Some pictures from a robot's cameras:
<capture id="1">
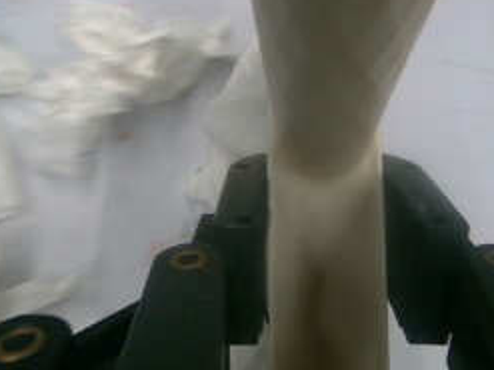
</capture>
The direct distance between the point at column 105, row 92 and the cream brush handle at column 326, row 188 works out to eleven centimetres.
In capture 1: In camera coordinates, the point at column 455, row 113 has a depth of twenty-two centimetres.
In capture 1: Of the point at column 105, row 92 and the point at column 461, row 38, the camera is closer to the point at column 105, row 92.
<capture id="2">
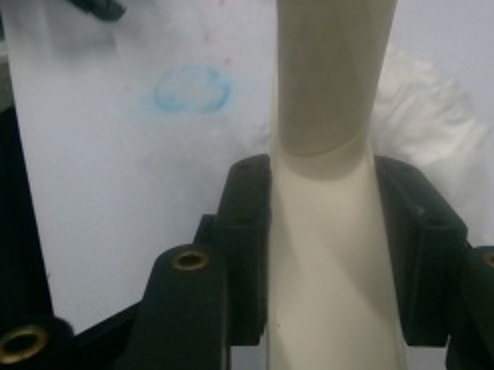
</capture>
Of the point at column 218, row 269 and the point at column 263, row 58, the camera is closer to the point at column 218, row 269.
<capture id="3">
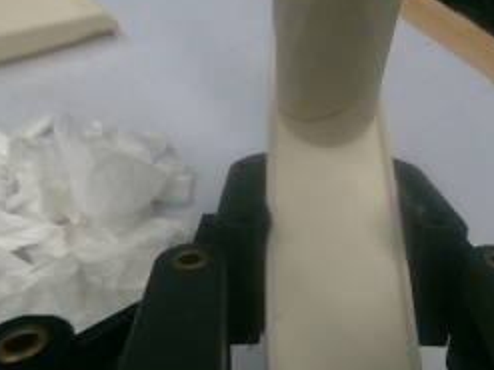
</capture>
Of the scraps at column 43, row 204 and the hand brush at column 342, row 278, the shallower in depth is the hand brush.
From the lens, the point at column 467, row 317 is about seven centimetres away.
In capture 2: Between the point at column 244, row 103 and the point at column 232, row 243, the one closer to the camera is the point at column 232, row 243.
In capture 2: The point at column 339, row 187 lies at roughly nine centimetres from the camera.
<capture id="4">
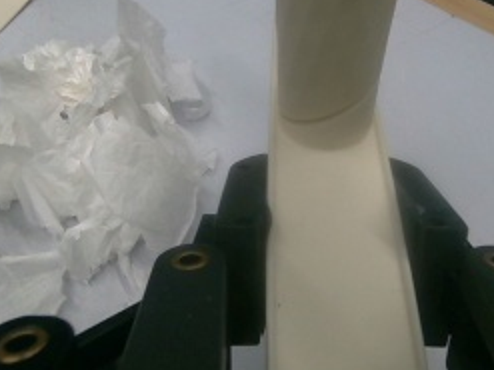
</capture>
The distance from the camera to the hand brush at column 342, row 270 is eight centimetres.
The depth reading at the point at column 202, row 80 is twenty-eight centimetres.
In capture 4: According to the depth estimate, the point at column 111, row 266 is nineteen centimetres from the camera.
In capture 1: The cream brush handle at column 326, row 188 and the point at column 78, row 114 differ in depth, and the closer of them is the cream brush handle at column 326, row 188.
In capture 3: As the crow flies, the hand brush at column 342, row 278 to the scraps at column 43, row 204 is sixteen centimetres.
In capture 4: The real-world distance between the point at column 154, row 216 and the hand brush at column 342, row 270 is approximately fourteen centimetres.
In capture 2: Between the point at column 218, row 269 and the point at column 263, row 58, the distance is twenty-six centimetres.
